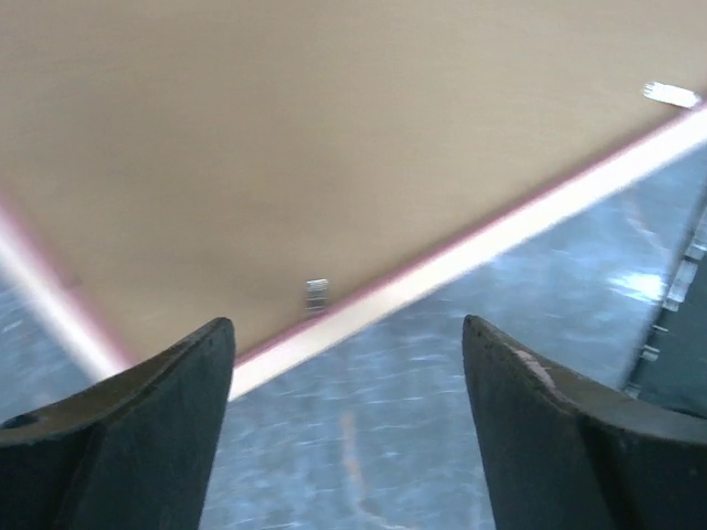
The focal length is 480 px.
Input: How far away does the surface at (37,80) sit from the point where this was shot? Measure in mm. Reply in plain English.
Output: Depth: 212 millimeters.
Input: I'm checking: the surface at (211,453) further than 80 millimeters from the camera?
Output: yes
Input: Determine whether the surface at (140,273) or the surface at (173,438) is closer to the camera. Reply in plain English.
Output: The surface at (173,438) is closer.
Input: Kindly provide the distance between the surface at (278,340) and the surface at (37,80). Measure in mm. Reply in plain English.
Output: The distance is about 167 millimeters.
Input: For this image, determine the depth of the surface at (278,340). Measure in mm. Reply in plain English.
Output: 258 millimeters, roughly.
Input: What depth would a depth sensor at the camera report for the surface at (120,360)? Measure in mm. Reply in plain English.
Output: Roughly 251 millimeters from the viewpoint.
